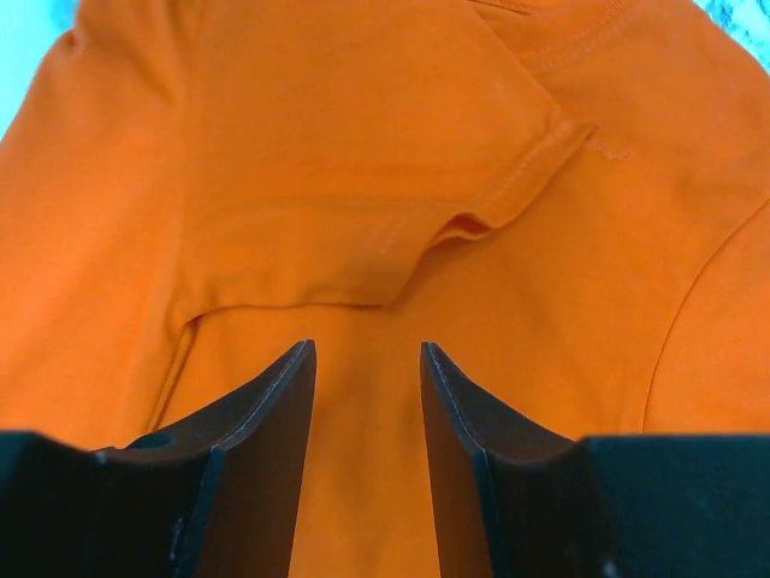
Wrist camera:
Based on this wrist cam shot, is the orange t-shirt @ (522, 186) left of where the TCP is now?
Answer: no
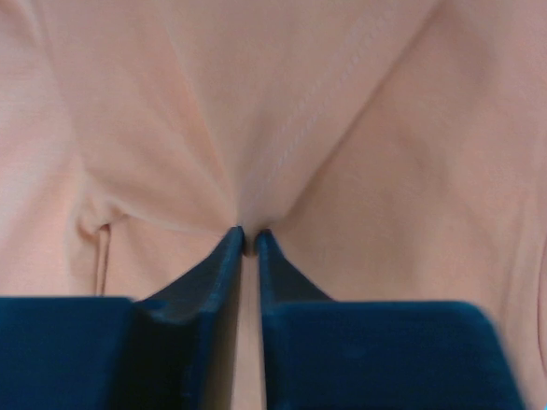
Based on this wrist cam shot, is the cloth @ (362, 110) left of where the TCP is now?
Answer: no
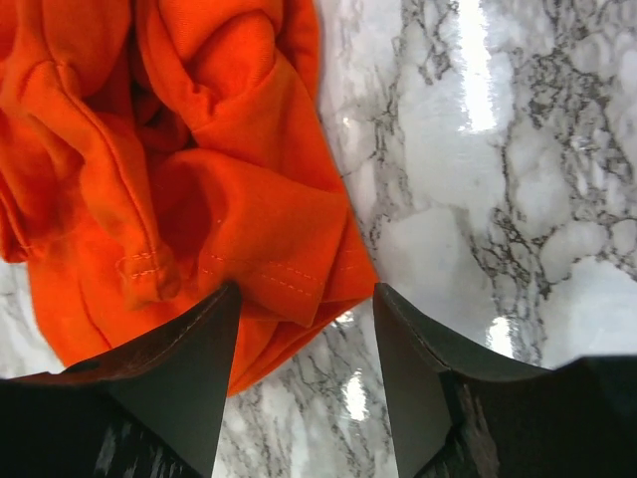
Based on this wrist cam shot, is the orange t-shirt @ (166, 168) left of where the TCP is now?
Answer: yes
